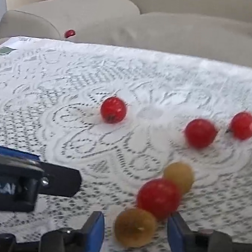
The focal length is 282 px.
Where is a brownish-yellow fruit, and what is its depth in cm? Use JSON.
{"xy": [135, 227], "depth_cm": 17.7}
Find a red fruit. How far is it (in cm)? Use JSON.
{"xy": [158, 199], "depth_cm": 19.2}
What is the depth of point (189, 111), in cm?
34.7
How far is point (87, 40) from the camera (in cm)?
72.0
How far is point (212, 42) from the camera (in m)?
0.654
